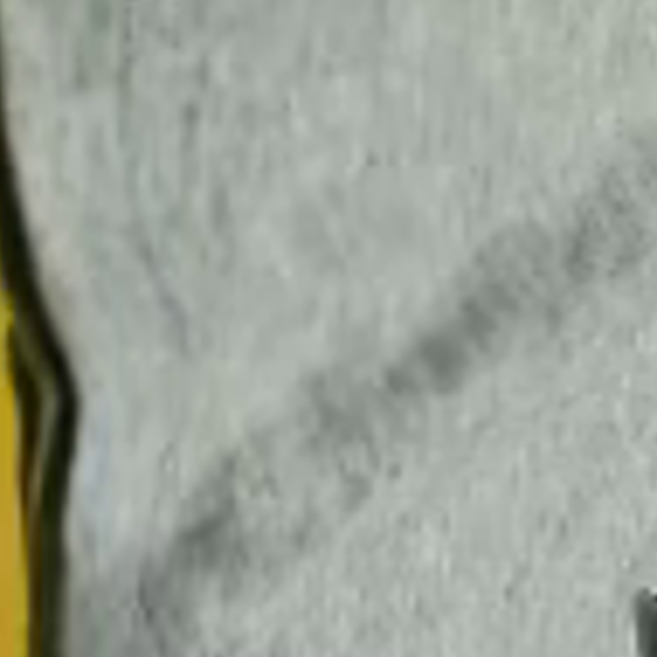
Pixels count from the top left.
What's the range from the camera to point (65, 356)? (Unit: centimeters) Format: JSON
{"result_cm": 20.2}
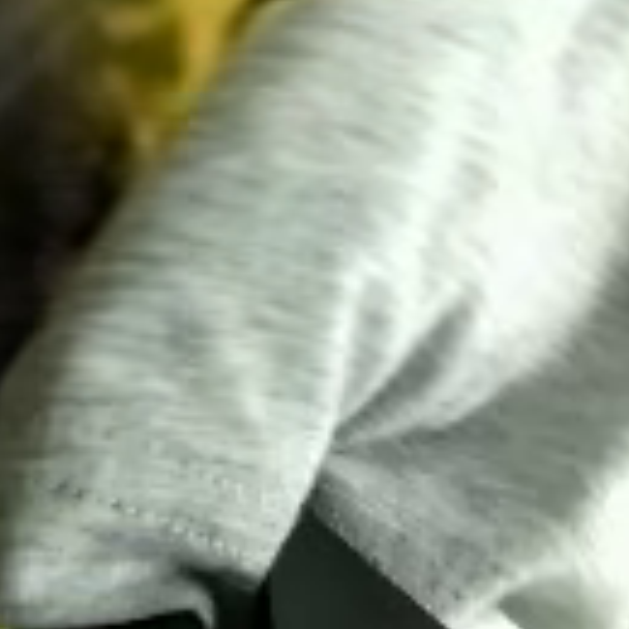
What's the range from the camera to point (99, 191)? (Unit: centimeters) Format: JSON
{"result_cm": 17.9}
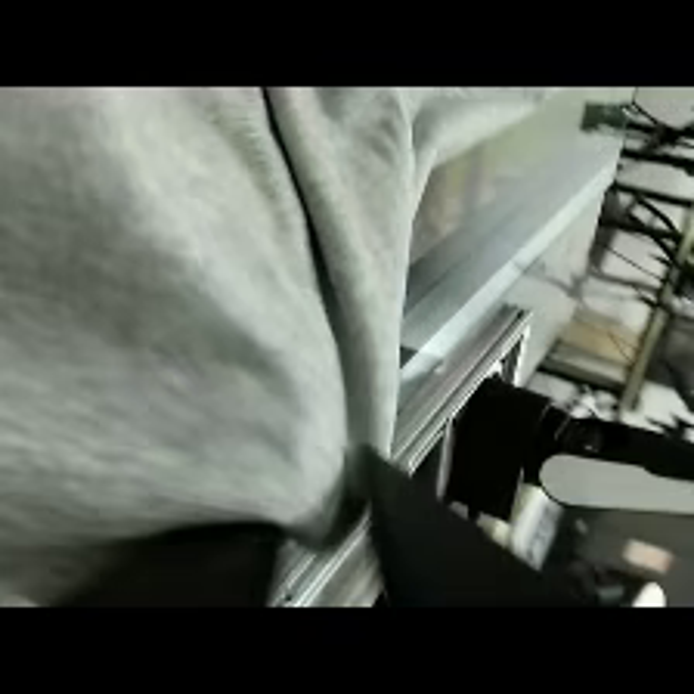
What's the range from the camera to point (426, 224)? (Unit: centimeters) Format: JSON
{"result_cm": 58.5}
